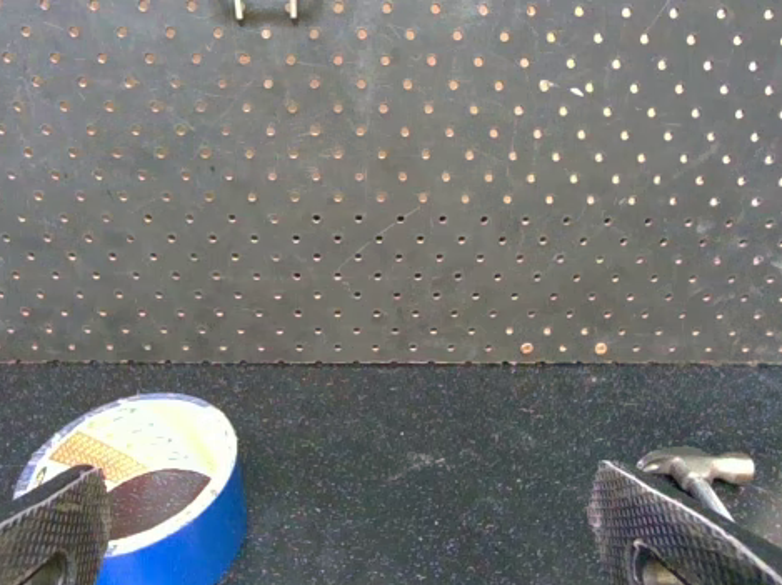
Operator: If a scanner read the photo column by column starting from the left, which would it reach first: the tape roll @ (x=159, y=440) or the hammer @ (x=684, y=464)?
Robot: the tape roll
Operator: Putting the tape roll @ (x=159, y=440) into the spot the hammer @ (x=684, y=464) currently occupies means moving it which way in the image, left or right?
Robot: right
